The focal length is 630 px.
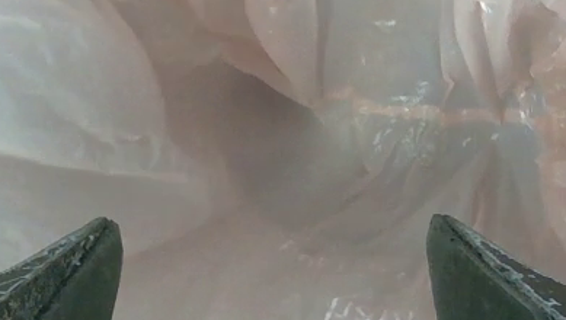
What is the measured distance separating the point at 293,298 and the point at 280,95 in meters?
0.147

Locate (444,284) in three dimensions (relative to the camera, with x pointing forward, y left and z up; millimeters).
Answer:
(135, -34, -26)

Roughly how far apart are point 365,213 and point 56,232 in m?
0.167

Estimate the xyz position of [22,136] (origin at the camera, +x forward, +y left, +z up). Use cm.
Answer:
(18.3, 7.5, 0.7)

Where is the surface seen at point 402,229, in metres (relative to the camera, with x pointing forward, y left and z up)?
(0.305, -0.058, -0.033)

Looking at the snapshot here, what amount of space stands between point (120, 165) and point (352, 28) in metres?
0.146

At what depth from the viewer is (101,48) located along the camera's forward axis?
8.30 inches

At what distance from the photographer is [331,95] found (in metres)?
0.353

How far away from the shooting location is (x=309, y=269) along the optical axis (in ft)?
0.878

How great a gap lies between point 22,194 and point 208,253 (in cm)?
9.5

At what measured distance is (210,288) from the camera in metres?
0.246

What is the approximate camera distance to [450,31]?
0.290m

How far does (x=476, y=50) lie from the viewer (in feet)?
0.908

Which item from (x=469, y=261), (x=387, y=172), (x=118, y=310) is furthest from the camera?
(x=387, y=172)

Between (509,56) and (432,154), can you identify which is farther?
(432,154)

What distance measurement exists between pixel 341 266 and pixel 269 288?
0.036m

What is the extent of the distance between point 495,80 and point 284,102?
0.120m

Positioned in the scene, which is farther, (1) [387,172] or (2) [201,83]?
(1) [387,172]

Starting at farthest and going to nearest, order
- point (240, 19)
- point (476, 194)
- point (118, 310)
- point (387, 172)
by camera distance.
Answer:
point (387, 172), point (476, 194), point (240, 19), point (118, 310)

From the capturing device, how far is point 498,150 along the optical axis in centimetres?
32.5

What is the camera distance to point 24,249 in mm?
189

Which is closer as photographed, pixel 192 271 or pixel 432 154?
pixel 192 271

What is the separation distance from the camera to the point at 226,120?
341 mm
